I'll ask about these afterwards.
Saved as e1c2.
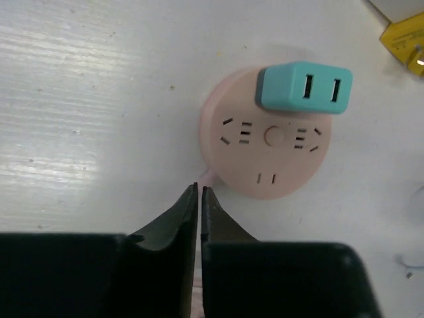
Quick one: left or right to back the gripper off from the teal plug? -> left
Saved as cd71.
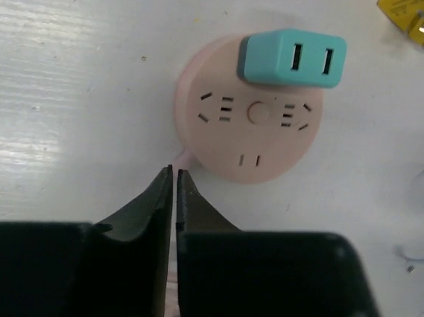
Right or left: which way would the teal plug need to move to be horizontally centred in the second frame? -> left
